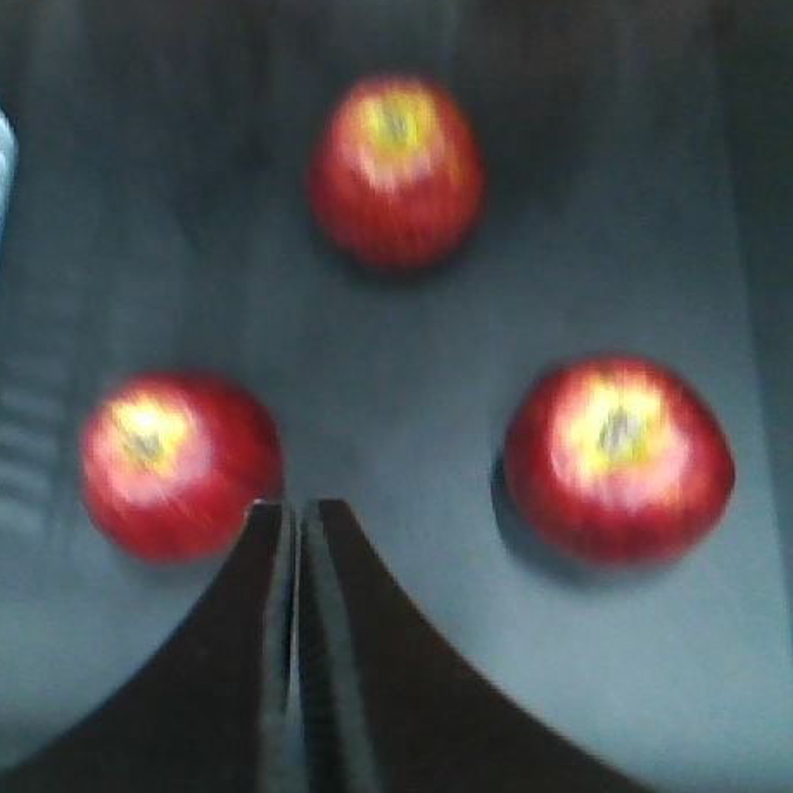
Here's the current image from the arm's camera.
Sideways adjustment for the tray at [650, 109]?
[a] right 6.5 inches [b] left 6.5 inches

[a] right 6.5 inches

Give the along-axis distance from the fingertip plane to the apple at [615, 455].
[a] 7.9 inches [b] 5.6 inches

[b] 5.6 inches

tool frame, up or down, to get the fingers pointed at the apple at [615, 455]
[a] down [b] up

[a] down

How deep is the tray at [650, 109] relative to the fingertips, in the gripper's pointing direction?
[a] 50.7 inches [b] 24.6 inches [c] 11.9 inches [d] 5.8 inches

[c] 11.9 inches

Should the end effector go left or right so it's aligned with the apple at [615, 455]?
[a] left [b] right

[b] right

